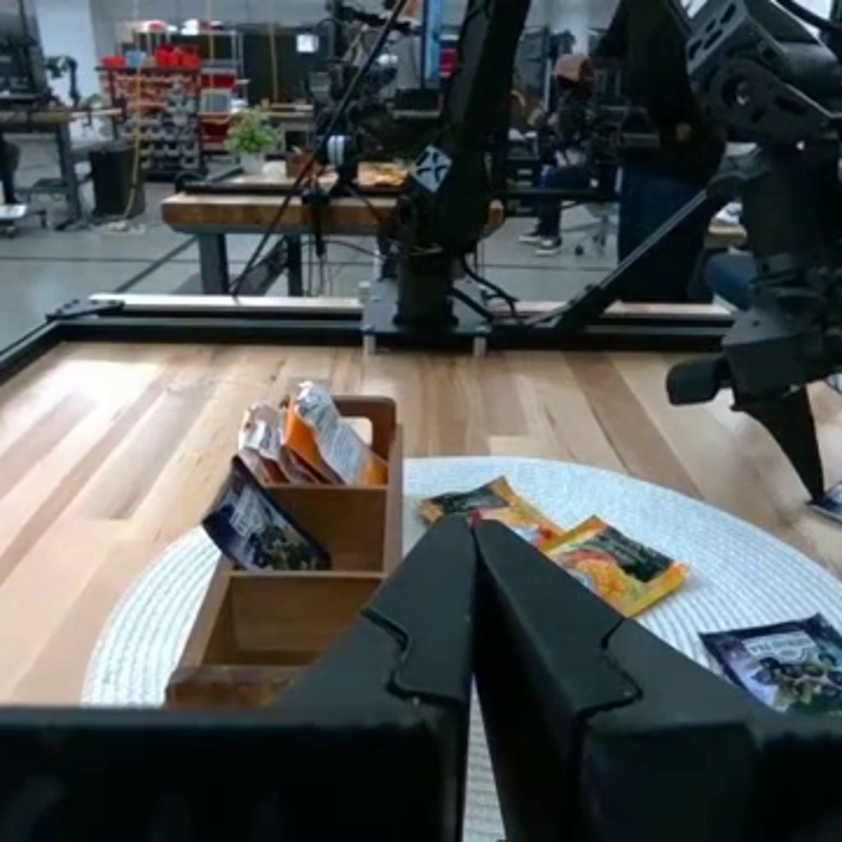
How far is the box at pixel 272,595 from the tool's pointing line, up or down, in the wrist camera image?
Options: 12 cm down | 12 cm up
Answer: 12 cm down
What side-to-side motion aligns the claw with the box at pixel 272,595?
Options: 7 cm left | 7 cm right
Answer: 7 cm left
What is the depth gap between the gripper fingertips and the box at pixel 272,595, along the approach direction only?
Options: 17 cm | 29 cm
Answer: 17 cm
